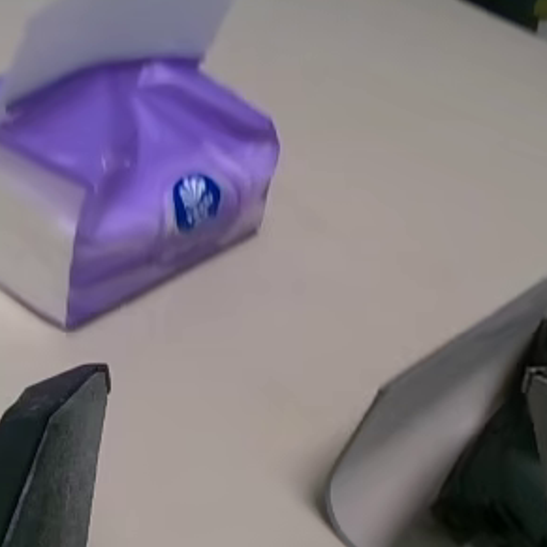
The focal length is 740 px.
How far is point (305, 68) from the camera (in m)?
0.55
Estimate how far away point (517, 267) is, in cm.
35.9
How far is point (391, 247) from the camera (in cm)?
35.3
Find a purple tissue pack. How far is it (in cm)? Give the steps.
Position in the image: (98, 170)
Edges: (41, 12), (178, 271)
Apparent size = sqrt((178 - 41)**2 + (271 - 12)**2) = 293 px
Real size ~ 10.3 cm
Distance = focal length * real size / apparent size = 740 * 10.3 / 293 = 26.0 cm
